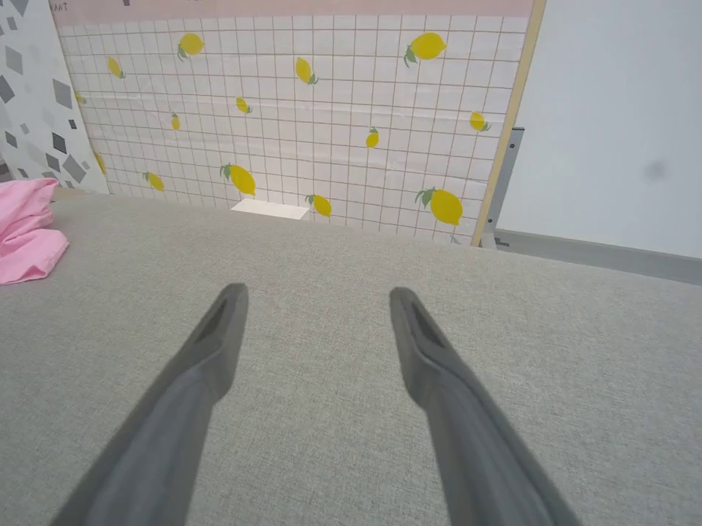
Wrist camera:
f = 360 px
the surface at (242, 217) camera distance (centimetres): 51.8
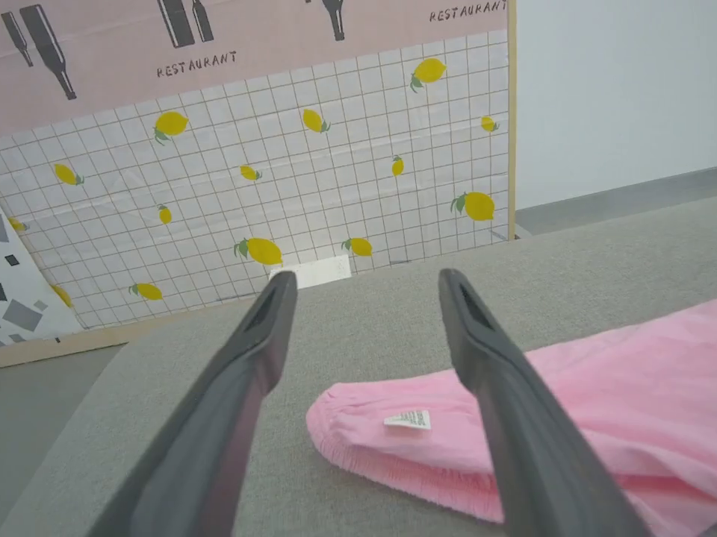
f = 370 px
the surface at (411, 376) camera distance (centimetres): 31.3
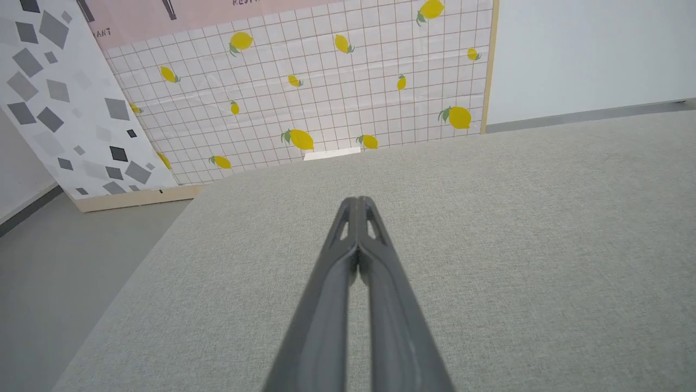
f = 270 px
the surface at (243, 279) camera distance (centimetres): 29.0
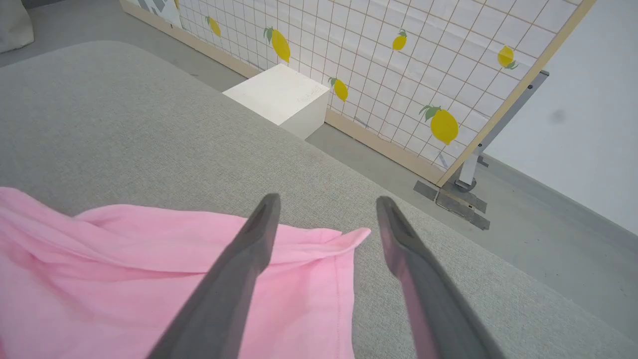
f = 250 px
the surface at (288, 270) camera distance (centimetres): 21.4
